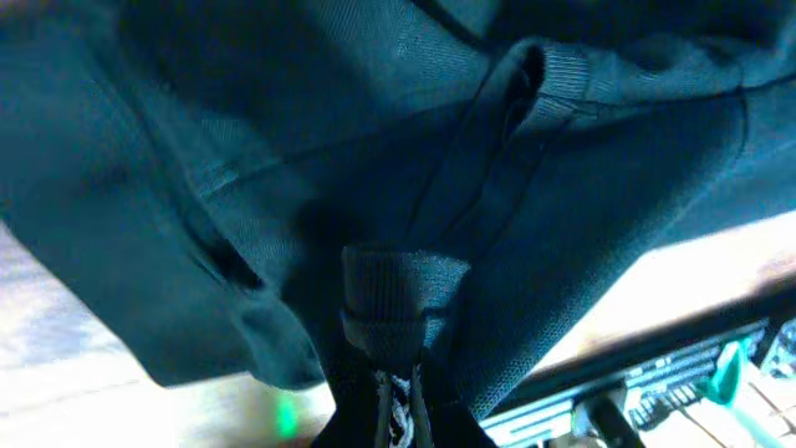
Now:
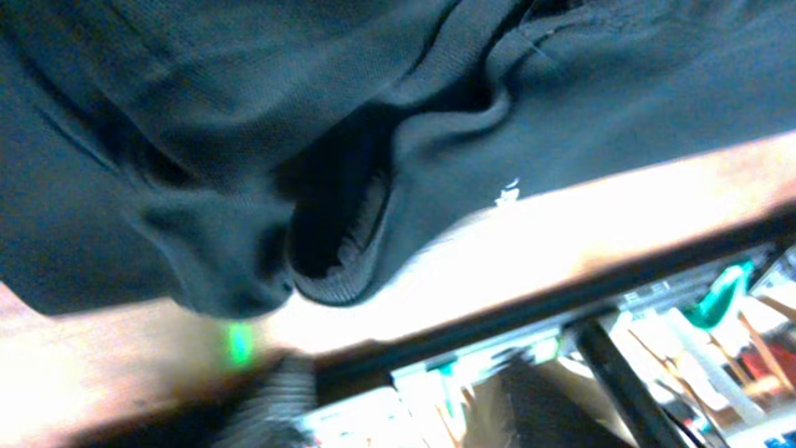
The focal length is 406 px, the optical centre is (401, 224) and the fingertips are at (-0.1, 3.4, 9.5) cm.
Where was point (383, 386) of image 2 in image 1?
out of view
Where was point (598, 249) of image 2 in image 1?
[600, 329]
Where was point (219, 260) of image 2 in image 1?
[284, 348]
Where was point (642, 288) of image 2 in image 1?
[645, 364]
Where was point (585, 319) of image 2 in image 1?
[594, 394]
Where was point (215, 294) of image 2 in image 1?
[280, 371]
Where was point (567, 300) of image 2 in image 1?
[575, 376]
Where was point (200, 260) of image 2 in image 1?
[272, 348]
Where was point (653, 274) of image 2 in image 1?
[654, 350]
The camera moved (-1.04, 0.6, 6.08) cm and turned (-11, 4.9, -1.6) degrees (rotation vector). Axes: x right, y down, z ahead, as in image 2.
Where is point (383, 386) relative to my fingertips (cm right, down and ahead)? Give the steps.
In image 1: out of view, so can't triangulate
Depth ≈ 26.6 cm
Right of the camera = (x - centre x) * depth / focal length = (383 - 401) * 26.6 / 406 = -1.2 cm
Down from the camera = (y - centre y) * depth / focal length = (386 - 224) * 26.6 / 406 = 10.6 cm
From the fingertips = (right, down, depth) - fingertips = (-1.2, 10.6, 26.6) - (-0.1, 3.4, 9.5) = (-1.1, 7.2, 17.1) cm
Between the fingers? no
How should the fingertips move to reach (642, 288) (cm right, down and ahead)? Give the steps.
In image 1: (645, 364)
Lens distortion: small
With the camera's turn undone = (645, 364) rotated by (11, -4.9, 1.6) degrees = (588, 283)
Disparity in x = 588 - 642 = -54 px
Pixels from centre = 588 - 401 = 187 px
Depth = (focal length * move right - pixels from centre * move ahead) / disparity = (406 * (-1.04) - 187 * 6.08) / (-54) = (-422.24 - 1136.96) / (-54) = -1559.2 / (-54) = 28.9 cm
Right of the camera ≈ 17.3 cm
Down from the camera ≈ 4.6 cm
From the fingertips = (right, down, depth) - fingertips = (17.3, 4.6, 28.9) - (-0.1, 3.4, 9.5) = (17.4, 1.2, 19.4) cm
Between the fingers? no
